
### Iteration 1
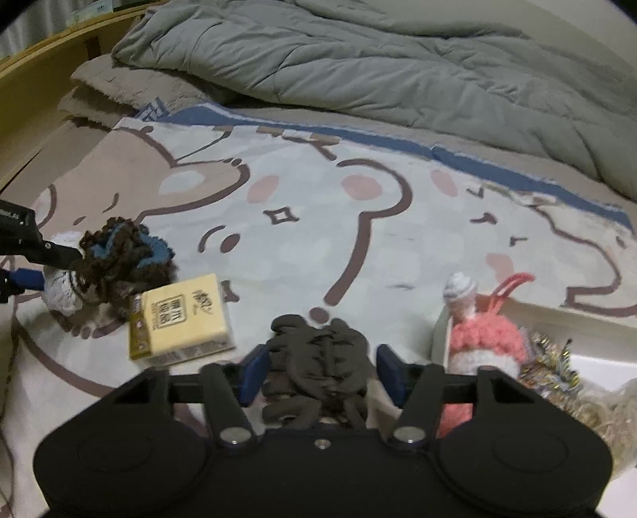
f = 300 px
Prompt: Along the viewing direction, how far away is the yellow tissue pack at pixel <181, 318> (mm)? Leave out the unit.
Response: 179

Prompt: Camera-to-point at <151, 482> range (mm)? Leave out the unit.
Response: 36

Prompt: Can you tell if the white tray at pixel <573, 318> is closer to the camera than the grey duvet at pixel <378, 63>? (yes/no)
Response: Yes.


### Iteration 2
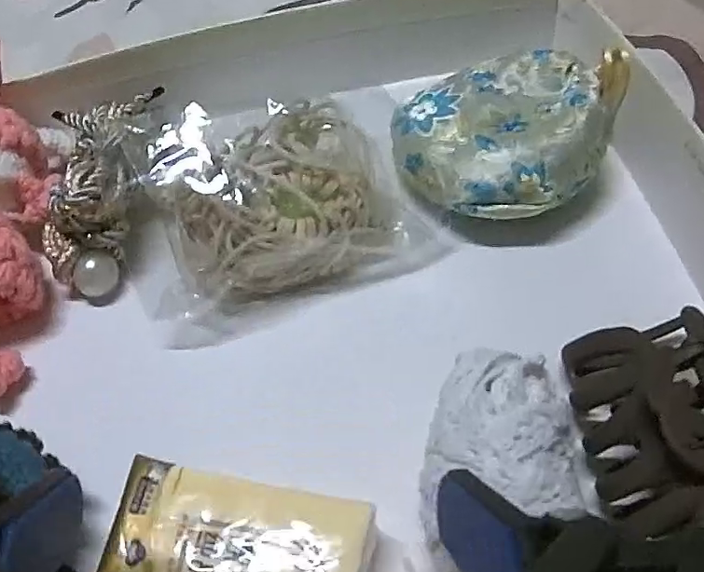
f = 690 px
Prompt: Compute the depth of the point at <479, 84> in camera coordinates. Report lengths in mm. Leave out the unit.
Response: 278

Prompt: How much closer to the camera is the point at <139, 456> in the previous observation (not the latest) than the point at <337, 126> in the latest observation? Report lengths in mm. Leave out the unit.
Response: 223

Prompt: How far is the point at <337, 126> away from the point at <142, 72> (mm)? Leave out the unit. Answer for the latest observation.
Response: 101

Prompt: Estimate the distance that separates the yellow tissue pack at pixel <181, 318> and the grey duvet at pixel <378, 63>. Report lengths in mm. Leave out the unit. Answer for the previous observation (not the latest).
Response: 541

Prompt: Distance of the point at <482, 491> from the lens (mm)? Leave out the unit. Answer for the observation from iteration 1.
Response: 36

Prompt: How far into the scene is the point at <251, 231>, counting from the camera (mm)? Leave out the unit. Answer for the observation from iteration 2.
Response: 240

